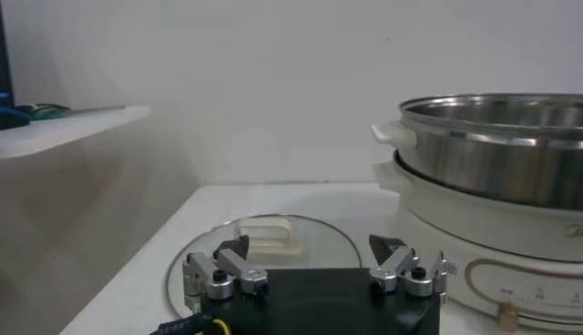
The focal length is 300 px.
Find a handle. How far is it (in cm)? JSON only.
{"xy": [392, 133], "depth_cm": 36.3}
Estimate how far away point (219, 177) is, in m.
0.745
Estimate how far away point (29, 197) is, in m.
0.776
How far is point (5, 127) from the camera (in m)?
0.419
